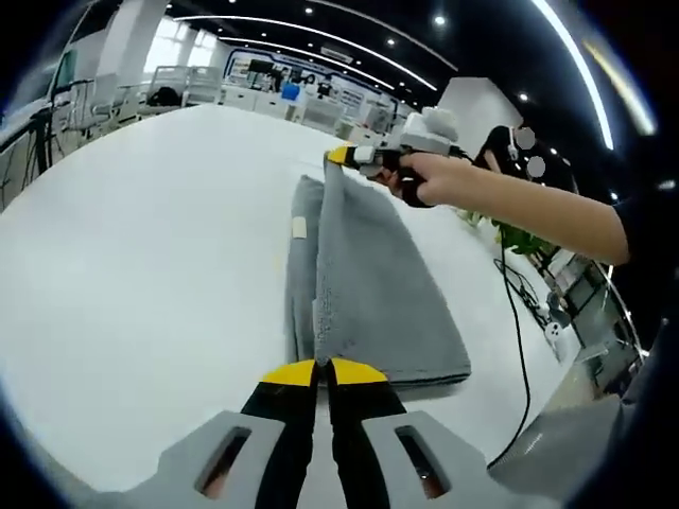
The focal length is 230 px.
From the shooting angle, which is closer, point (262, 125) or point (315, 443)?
point (315, 443)

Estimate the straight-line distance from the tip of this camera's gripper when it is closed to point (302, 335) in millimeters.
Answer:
31

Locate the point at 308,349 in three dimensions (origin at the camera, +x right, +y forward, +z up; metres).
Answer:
(-0.017, 0.137, -0.059)

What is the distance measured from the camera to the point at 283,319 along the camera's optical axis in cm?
16.8

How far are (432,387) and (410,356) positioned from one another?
4.8cm

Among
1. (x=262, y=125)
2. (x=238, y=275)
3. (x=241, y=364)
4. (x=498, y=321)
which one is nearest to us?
(x=241, y=364)

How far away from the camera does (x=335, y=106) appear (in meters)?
2.29

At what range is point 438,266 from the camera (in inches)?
14.11

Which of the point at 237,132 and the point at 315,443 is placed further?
the point at 237,132

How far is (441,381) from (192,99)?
3049 mm

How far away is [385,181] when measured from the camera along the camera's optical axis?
290 millimetres

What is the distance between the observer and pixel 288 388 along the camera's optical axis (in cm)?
7.8

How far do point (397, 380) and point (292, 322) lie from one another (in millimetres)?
93

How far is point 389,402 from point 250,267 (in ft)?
0.53

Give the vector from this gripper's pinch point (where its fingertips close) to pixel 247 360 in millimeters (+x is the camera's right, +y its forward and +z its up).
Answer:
(-55, 7, -17)

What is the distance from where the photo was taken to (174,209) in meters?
0.20

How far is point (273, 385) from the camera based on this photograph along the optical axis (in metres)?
0.08

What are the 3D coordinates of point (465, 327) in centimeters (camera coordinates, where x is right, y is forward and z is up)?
(18.0, 26.2, -9.4)

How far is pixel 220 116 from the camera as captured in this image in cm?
58.6

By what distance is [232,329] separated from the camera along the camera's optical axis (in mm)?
143

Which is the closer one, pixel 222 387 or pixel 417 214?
pixel 222 387

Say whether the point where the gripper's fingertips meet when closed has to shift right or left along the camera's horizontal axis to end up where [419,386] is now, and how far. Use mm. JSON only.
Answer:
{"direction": "right", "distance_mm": 76}

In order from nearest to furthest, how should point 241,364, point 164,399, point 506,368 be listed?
point 164,399 < point 241,364 < point 506,368

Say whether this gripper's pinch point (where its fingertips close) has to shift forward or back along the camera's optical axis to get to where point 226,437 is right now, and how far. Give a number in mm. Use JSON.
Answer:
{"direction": "back", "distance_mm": 80}

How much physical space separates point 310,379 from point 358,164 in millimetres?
283

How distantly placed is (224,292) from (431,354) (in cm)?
18.1

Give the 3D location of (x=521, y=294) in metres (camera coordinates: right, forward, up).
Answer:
(0.574, 0.506, -0.110)
